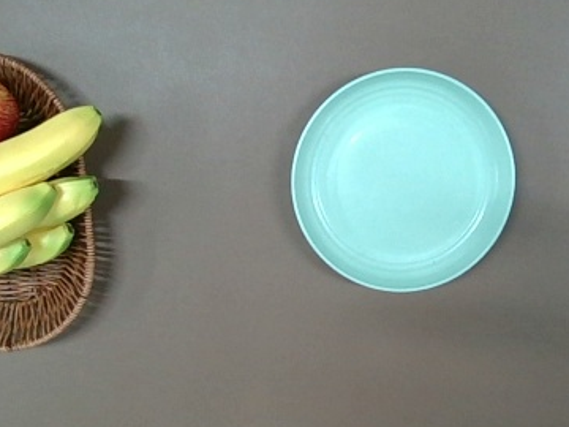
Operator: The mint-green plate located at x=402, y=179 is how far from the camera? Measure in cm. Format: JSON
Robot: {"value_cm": 56.7}
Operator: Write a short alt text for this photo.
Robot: A mint-green plate on a grey surface, with a wicker basket of bananas and a red fruit partly in view on the left.
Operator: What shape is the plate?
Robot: Round
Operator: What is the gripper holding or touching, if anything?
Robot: No gripper is visible in the photo, and nothing appears to be held.
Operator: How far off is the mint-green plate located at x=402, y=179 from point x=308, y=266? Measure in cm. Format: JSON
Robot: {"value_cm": 12.2}
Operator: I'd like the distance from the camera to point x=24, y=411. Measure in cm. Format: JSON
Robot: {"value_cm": 64.9}
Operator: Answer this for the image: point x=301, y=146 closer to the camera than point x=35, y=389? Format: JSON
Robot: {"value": true}
